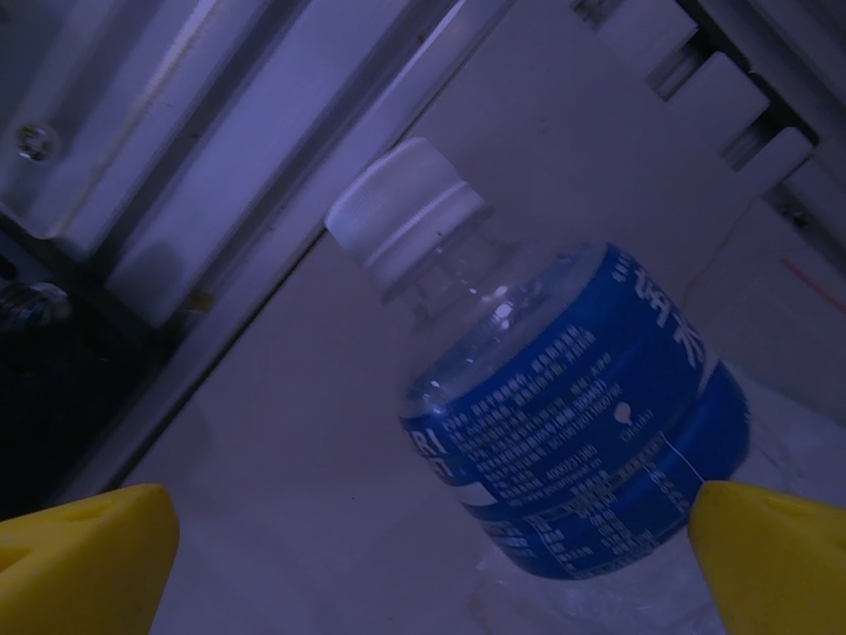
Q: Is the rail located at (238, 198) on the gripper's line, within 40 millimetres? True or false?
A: False
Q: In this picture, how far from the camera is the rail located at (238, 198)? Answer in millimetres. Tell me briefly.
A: 152 millimetres or so.
